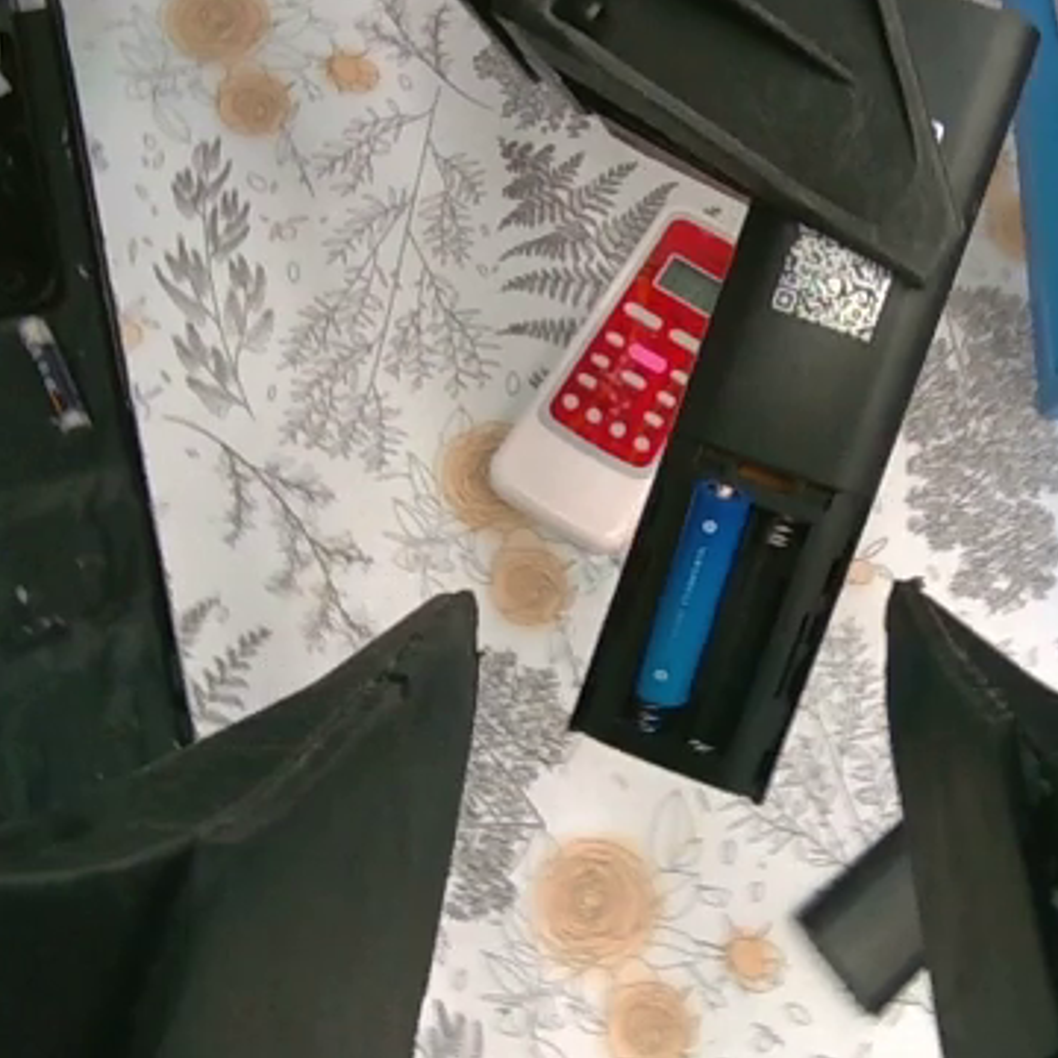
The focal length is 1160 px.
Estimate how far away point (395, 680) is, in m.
0.11
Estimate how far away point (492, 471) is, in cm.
39.5
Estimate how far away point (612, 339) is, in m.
0.41
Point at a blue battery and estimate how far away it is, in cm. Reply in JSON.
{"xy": [721, 512], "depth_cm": 20.7}
